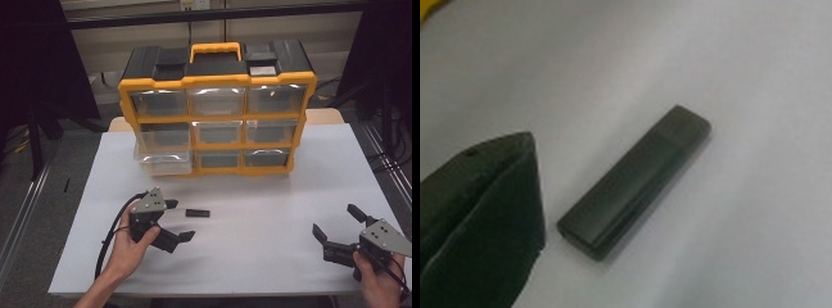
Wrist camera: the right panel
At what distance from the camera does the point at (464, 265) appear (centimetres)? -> approximately 7.5 centimetres
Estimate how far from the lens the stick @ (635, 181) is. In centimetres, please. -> approximately 17.6 centimetres
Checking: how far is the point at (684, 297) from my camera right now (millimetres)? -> approximately 161 millimetres
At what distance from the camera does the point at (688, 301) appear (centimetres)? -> approximately 16.0 centimetres
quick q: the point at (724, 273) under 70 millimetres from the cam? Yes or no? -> no
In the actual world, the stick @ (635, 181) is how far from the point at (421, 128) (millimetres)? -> approximately 84 millimetres
